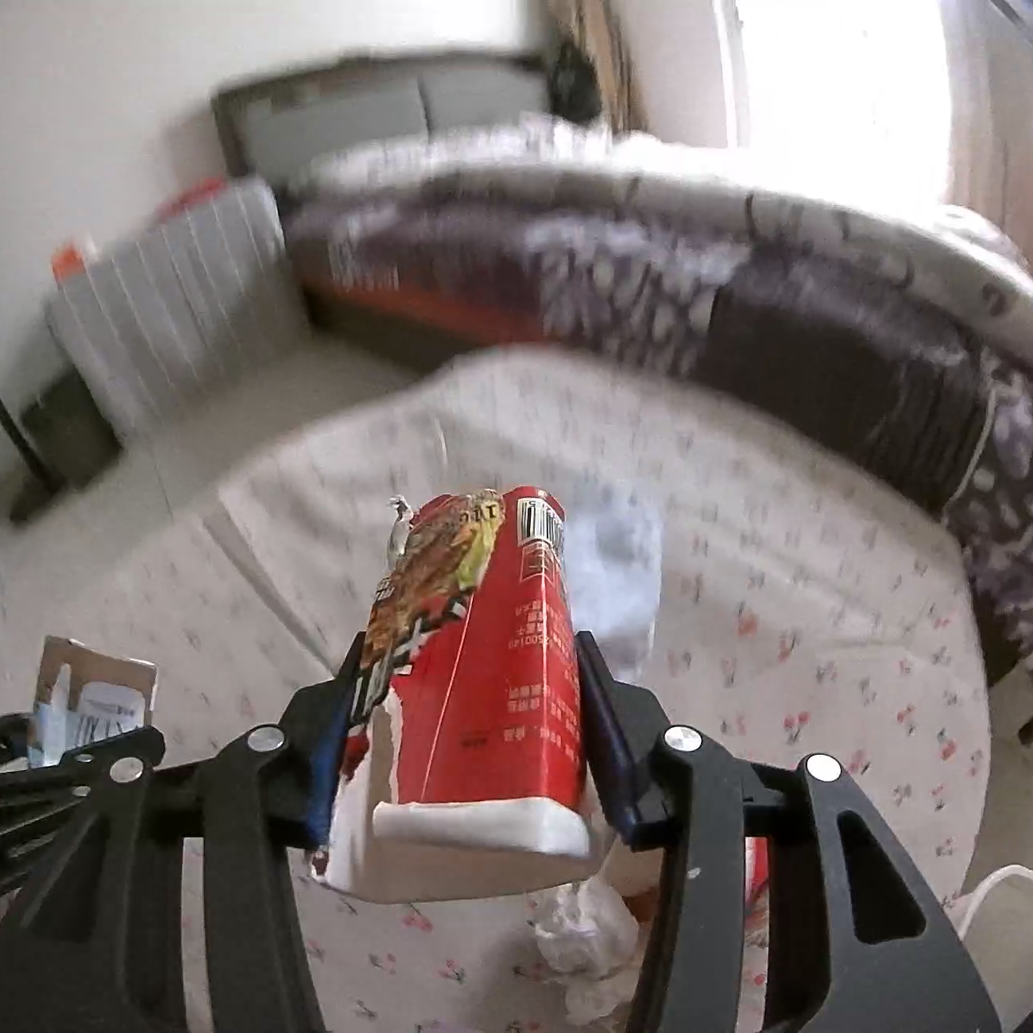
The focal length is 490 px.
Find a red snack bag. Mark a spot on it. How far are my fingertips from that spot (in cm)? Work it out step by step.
Where the fingertips would meet: at (478, 662), depth ~ 12.9 cm
Red snack bag: at (469, 665), depth ~ 9.1 cm
Forward = object depth - fingertip depth = 9.1 - 12.9 = -3.8 cm
Right of the fingertips ~ -0.2 cm
Down from the fingertips ~ -1.0 cm
Total distance = sqrt(forward**2 + right**2 + down**2) = sqrt((-3.8)**2 + (-0.2)**2 + (-1.0)**2) = 3.9 cm
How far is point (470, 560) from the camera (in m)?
0.114
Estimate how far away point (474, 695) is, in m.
0.085
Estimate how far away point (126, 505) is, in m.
0.925
